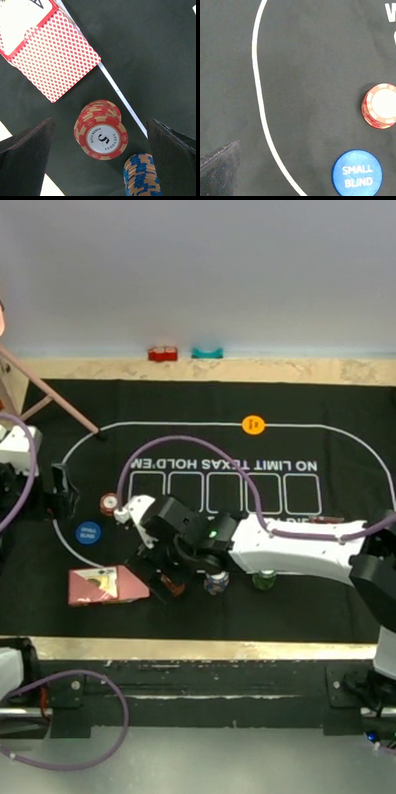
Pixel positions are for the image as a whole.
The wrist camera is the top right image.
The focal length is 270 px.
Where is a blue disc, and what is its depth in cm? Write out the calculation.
Position in the image: (357, 175)
Edge pixels: (332, 176), (382, 176)
Apparent size = 382 − 332 = 50 px
Physical size ≈ 4.9 cm
Distance = focal length × physical size / apparent size = 270 × 4.9 / 50 = 26.5 cm
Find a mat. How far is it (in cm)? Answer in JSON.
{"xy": [314, 46], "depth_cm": 28.0}
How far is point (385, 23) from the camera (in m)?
0.30
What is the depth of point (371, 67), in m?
0.28
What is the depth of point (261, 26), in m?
0.28
